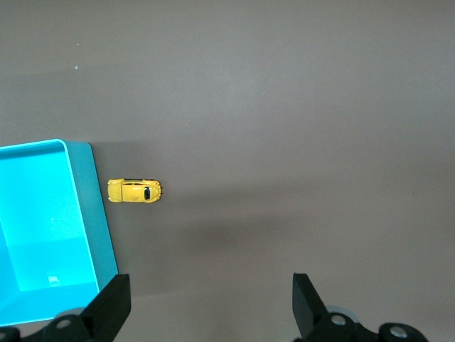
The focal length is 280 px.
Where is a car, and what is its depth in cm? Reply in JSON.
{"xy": [134, 190], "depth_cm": 53.7}
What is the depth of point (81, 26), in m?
0.52
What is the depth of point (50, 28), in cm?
51.8
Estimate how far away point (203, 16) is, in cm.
51.5
